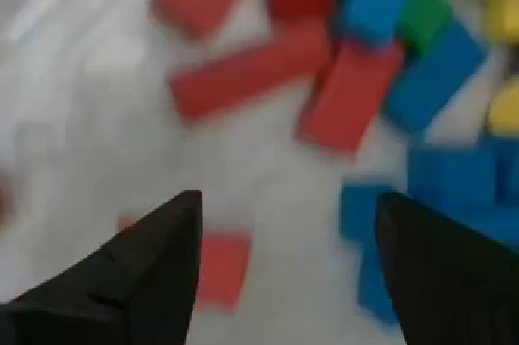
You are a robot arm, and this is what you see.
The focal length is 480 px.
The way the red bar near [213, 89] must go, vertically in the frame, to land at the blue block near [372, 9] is up.
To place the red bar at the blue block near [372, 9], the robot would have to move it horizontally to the right in the image.
